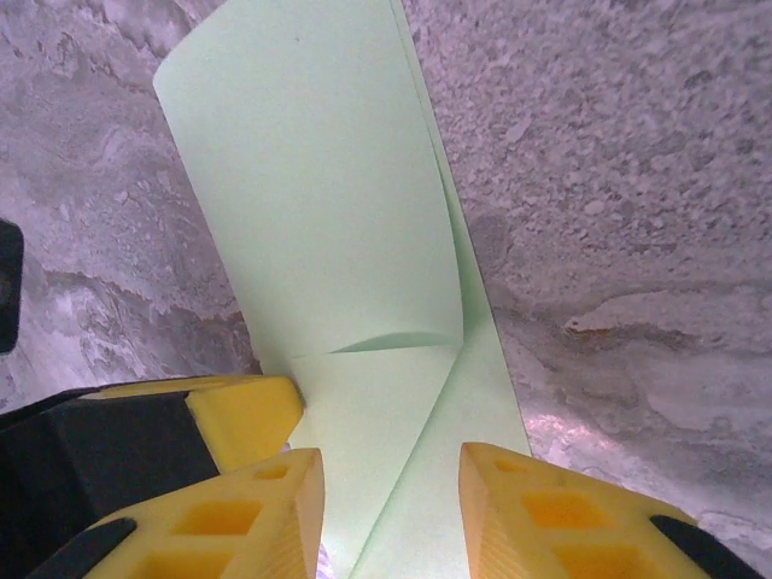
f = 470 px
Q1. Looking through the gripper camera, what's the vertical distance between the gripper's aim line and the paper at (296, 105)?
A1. 2.5 in up

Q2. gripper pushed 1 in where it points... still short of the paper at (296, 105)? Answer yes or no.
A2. Yes

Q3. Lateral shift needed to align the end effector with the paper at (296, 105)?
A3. 1.0 in to the left

